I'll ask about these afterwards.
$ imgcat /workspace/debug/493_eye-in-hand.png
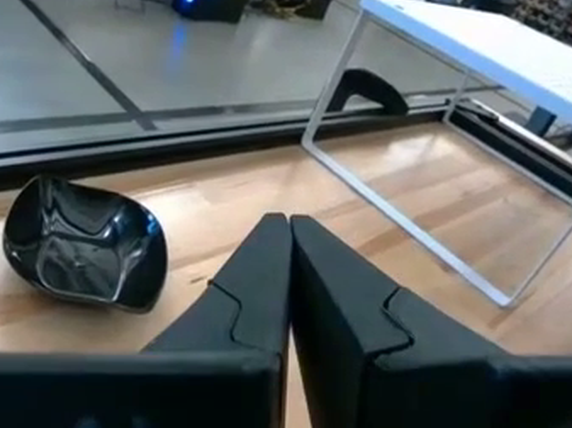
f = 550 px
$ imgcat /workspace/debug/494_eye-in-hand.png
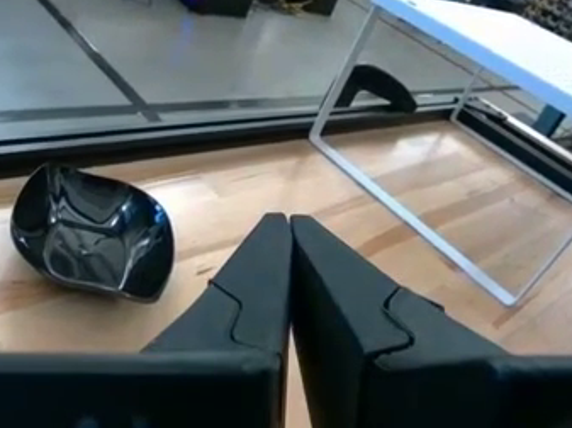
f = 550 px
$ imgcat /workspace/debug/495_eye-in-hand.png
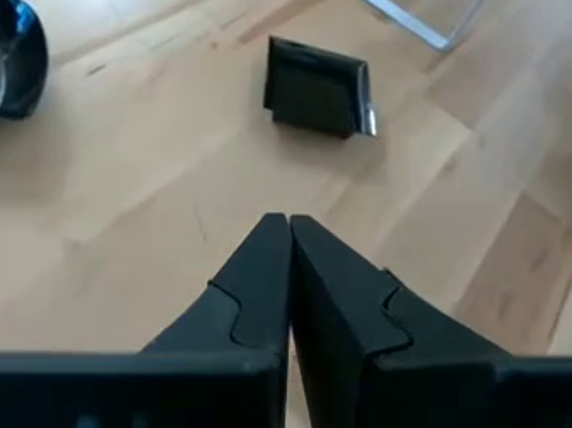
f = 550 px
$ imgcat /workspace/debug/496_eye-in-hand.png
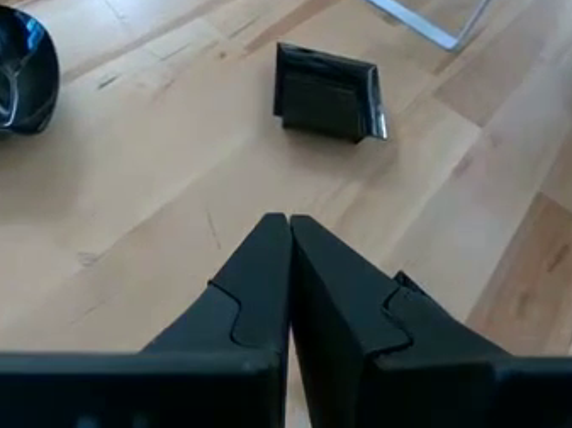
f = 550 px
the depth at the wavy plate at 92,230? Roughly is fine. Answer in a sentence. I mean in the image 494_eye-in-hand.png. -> Measured from the camera, the wavy plate at 92,230 is 30 centimetres away.
